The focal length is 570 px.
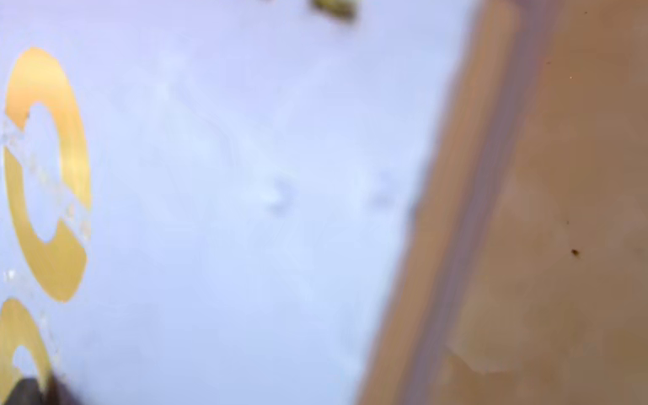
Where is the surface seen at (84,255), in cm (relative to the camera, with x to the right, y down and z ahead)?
(-3.2, 0.7, 7.4)

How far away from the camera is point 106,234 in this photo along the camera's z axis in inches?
2.72

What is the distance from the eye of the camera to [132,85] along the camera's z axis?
58mm

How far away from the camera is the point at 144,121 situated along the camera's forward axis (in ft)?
0.19

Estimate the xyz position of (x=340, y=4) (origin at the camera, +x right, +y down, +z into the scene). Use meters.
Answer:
(0.001, -0.013, 0.042)

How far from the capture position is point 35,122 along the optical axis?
0.08m

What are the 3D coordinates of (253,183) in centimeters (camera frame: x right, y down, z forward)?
(-0.6, -0.2, 5.0)

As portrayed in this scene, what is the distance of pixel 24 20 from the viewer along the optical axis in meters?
0.07

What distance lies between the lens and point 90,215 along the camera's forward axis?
71 millimetres

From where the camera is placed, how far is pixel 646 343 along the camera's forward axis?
18.1 centimetres

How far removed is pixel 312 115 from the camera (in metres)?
0.05

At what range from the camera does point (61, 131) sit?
0.238 ft
